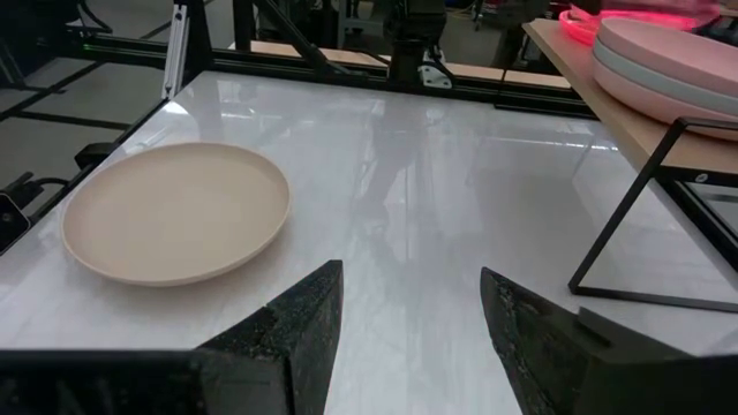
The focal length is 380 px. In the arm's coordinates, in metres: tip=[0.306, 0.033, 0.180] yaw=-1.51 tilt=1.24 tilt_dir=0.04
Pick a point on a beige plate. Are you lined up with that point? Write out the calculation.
Beige plate: at (175, 214)
Spot straight below the gripper: below the picture
Offset right in the picture ≈ -0.193 m
Offset up in the picture ≈ 0.204 m
Picture right, in the arm's axes = (cos(yaw), sin(yaw)) = (cos(-1.51), sin(-1.51)) = (0.061, -0.998)
Picture up, in the arm's axes = (-sin(yaw), cos(yaw)) = (0.998, 0.061)
Move = offset right · picture right + offset up · picture up = -0.193 · (0.061, -0.998) + 0.204 · (0.998, 0.061) = (0.192, 0.205) m
New position = tip + move = (0.306, 0.033) + (0.192, 0.205) = (0.498, 0.238) m
Distance to move = √(0.192² + 0.205²) = 0.281 m
Lined up (within 0.02 m)? 0.281 ≥ 0.02, so no
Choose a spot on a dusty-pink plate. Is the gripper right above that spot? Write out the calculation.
Dusty-pink plate: at (698, 61)
Spot straight below the gripper: below the picture
Offset right in the picture ≈ 0.233 m
Offset up in the picture ≈ 0.214 m
Picture right, in the arm's axes = (cos(yaw), sin(yaw)) = (cos(-1.51), sin(-1.51)) = (0.061, -0.998)
Picture up, in the arm's axes = (-sin(yaw), cos(yaw)) = (0.998, 0.061)
Move = offset right · picture right + offset up · picture up = 0.233 · (0.061, -0.998) + 0.214 · (0.998, 0.061) = (0.228, -0.219) m
New position = tip + move = (0.306, 0.033) + (0.228, -0.219) = (0.534, -0.186) m
Distance to move = √(0.228² + (-0.219)²) = 0.316 m
Lined up (within 0.02 m)? 0.316 ≥ 0.02, so no
